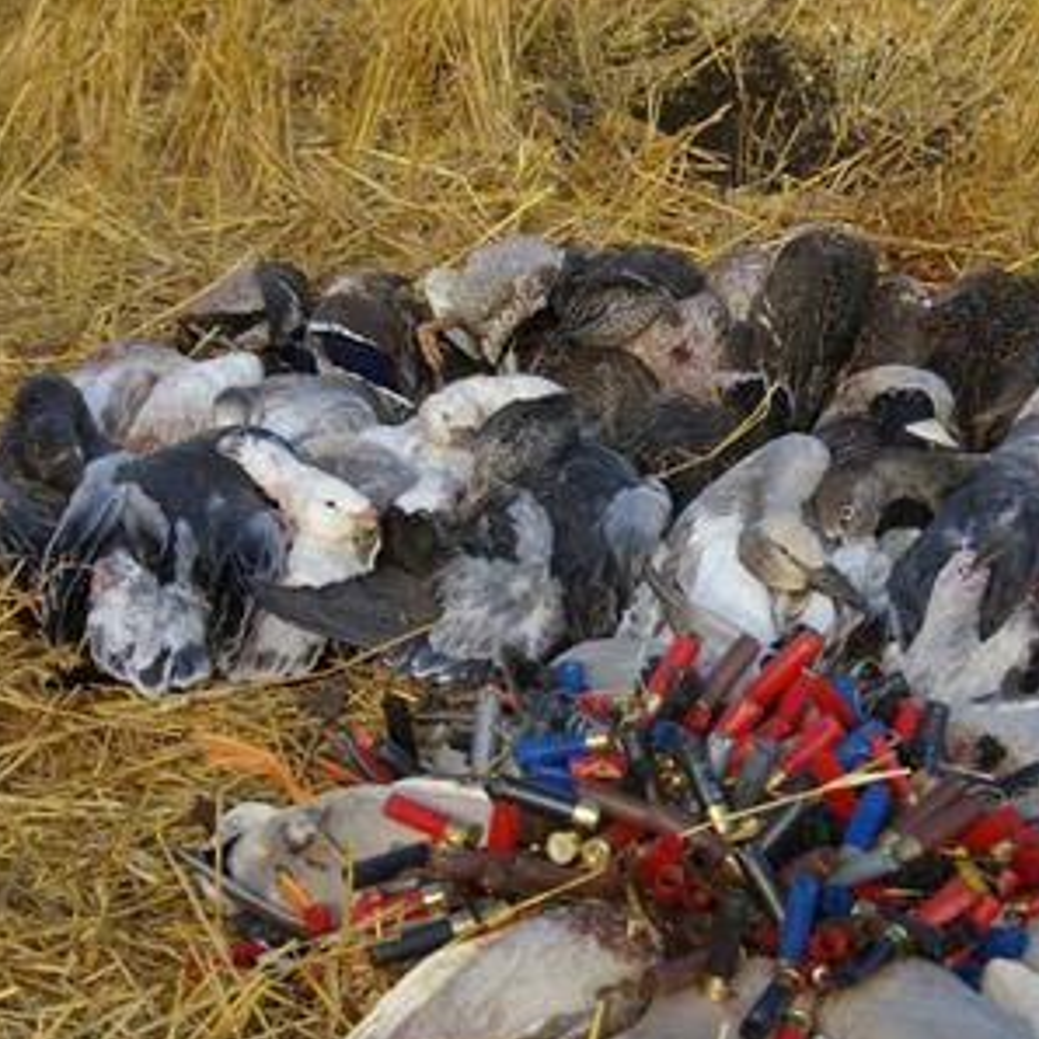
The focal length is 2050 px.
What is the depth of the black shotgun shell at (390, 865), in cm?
333.8
